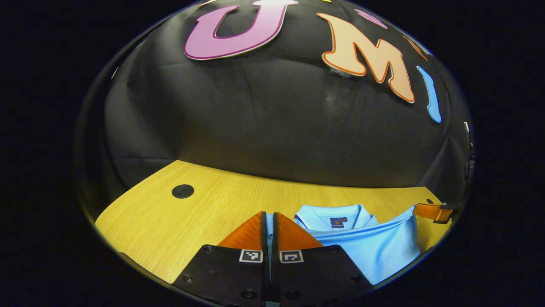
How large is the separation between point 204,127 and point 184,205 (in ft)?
0.645

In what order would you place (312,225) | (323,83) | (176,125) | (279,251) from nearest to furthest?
(279,251) < (312,225) < (323,83) < (176,125)

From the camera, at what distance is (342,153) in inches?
11.03

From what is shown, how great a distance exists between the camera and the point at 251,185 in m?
0.286

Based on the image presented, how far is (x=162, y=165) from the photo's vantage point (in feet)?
1.079

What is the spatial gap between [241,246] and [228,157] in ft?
0.825

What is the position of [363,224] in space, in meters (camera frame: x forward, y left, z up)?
(0.179, -0.167, -0.139)

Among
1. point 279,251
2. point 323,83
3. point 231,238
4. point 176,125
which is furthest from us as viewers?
point 176,125

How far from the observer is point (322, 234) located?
0.494ft

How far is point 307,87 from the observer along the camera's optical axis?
0.768 ft

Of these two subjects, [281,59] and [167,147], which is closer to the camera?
[281,59]

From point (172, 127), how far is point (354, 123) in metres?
0.447

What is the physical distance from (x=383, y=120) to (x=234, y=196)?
0.388 m

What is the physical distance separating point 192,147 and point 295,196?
0.279m

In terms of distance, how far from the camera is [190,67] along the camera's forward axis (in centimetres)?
22.1

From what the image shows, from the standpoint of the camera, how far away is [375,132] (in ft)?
0.828

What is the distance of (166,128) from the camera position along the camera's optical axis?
0.285m

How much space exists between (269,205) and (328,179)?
0.551 ft

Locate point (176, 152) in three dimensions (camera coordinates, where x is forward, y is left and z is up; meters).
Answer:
(0.313, 0.266, 0.014)

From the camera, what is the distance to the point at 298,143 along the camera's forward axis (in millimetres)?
279

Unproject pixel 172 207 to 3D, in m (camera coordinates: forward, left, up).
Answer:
(0.179, 0.177, -0.101)

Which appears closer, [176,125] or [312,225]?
[312,225]
